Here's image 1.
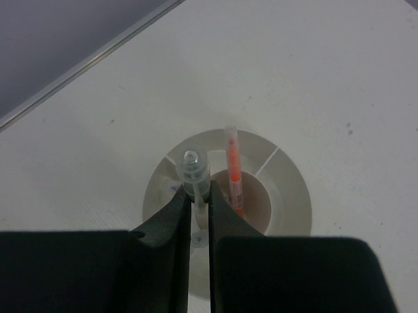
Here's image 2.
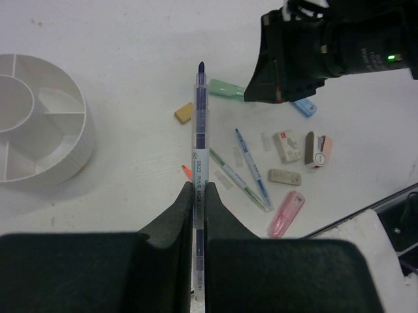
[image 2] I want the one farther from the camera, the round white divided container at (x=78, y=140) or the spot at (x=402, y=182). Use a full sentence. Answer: For the round white divided container at (x=78, y=140) versus the spot at (x=402, y=182), the deeper object is the spot at (x=402, y=182).
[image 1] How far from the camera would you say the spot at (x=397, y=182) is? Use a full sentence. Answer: The spot at (x=397, y=182) lies at roughly 13.1 in from the camera.
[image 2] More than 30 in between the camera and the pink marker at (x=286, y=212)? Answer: no
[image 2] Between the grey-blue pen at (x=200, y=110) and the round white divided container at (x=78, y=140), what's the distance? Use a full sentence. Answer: From the grey-blue pen at (x=200, y=110) to the round white divided container at (x=78, y=140) it is 7.9 in.
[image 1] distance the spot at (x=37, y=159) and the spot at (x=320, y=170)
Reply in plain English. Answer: Straight-line distance, the spot at (x=37, y=159) to the spot at (x=320, y=170): 14.1 in.
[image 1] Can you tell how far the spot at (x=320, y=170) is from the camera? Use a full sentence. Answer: The range from the camera to the spot at (x=320, y=170) is 13.0 in.
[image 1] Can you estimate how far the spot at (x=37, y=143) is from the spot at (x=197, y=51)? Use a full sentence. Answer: Measured in 3D, the distance from the spot at (x=197, y=51) to the spot at (x=37, y=143) is 9.6 in.
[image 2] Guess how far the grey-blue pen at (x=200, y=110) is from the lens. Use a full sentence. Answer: The camera sees the grey-blue pen at (x=200, y=110) at a depth of 5.4 in.
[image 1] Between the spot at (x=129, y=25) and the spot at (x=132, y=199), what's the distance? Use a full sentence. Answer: A string stretched from the spot at (x=129, y=25) to the spot at (x=132, y=199) would measure 10.7 in.
